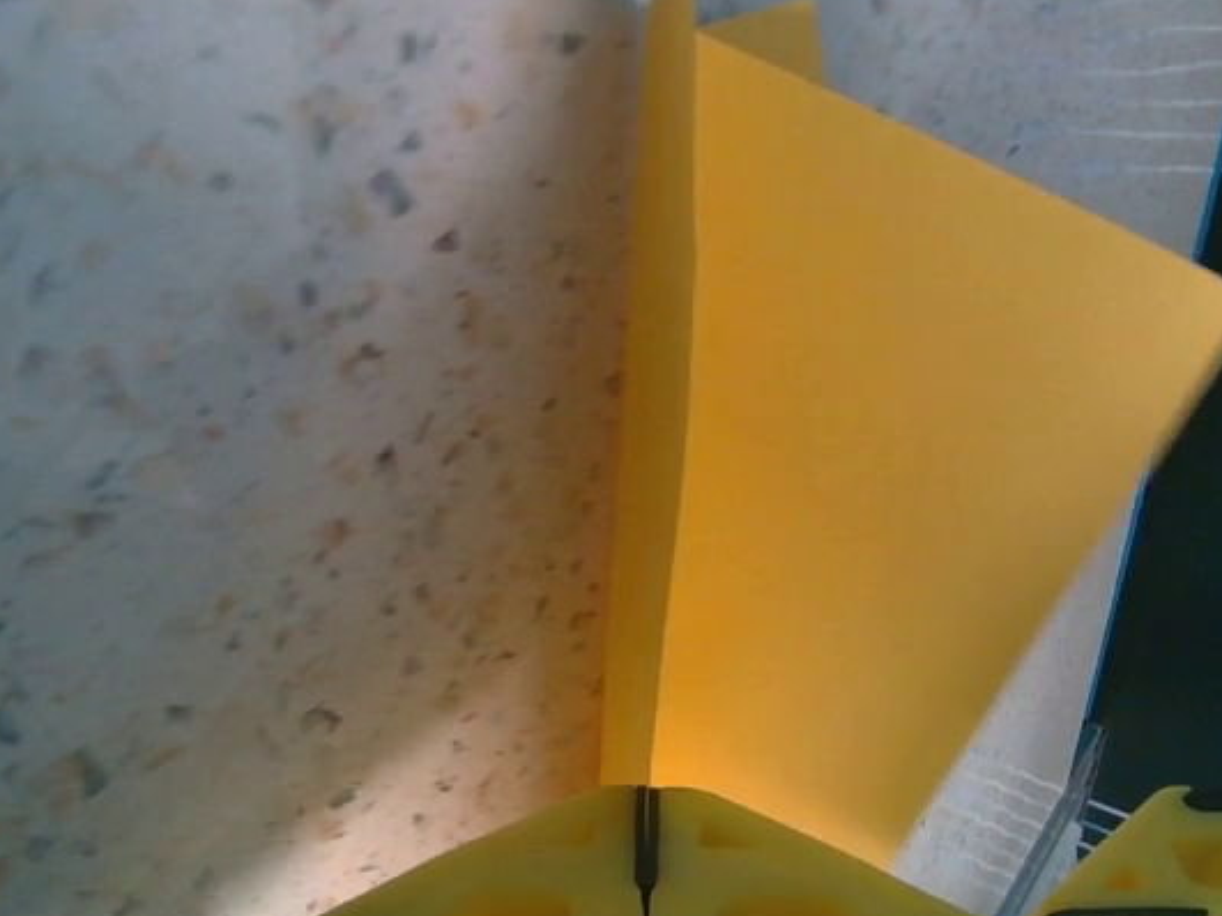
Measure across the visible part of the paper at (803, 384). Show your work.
True size ≈ 7.7 cm
Edges: (614, 680), (954, 151)
Apparent size = √((954 - 614)² + (680 - 151)²) = 629 px
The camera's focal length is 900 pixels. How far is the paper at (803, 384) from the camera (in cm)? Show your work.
Distance = focal length · true size / apparent size = 900 · 7.7 / 629 = 11.0 cm
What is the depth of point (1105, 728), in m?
0.60
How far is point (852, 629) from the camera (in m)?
0.12
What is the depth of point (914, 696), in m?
0.12
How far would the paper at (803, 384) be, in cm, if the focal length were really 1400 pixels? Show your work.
Distance = focal length · true size / apparent size = 1400 · 7.7 / 629 = 17.1 cm
